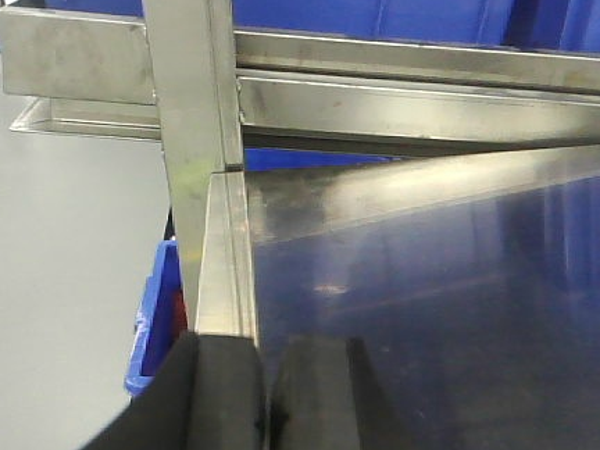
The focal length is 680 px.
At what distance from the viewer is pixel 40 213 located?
7.410 ft

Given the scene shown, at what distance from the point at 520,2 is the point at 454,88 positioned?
179 millimetres

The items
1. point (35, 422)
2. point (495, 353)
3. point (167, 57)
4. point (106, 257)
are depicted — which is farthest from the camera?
point (106, 257)

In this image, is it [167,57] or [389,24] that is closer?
[167,57]

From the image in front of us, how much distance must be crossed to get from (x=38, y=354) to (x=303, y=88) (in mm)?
1238

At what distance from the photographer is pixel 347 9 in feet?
2.115

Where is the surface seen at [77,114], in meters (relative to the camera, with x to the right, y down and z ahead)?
(-0.196, -0.098, 0.597)

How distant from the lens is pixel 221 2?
0.499 m

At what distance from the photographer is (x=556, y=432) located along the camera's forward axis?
29.2 cm

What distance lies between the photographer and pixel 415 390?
31.5 centimetres

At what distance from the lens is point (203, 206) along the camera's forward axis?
0.564 meters

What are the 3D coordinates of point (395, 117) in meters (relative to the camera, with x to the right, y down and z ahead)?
(0.076, -0.086, 0.562)

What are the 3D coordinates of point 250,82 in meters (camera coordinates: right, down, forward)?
(-0.038, -0.110, 0.532)

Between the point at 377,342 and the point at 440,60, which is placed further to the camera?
the point at 440,60

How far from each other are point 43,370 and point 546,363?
4.471 ft

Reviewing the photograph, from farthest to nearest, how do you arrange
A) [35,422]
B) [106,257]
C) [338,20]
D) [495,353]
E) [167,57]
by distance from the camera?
[106,257]
[35,422]
[338,20]
[167,57]
[495,353]

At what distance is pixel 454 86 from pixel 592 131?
120mm

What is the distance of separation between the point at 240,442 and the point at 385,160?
480 mm

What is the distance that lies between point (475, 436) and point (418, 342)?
0.205 feet

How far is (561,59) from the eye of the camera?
59.3 cm

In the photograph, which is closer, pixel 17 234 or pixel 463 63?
pixel 463 63

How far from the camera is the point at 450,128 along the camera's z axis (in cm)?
57.5

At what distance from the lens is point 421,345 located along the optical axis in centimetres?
34.0
